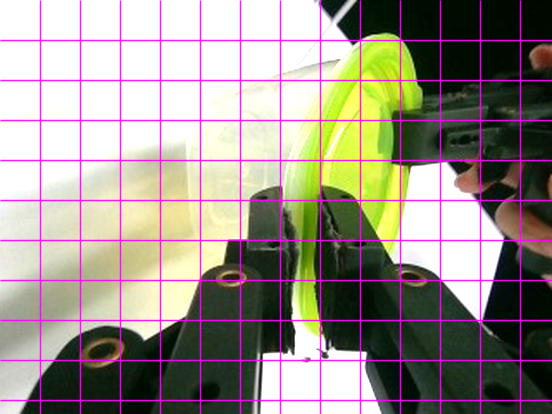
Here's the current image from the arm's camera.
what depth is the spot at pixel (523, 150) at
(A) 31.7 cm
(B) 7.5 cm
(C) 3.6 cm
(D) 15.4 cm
(D)
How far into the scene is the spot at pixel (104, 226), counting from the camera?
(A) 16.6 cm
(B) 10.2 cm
(A)
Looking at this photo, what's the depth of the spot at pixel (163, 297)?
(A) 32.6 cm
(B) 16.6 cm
(B)
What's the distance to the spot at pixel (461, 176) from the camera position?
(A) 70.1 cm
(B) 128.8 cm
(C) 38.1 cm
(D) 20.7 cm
(D)
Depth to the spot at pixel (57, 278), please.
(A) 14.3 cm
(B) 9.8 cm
(A)
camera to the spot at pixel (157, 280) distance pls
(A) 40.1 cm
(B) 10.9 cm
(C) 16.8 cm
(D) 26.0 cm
(C)
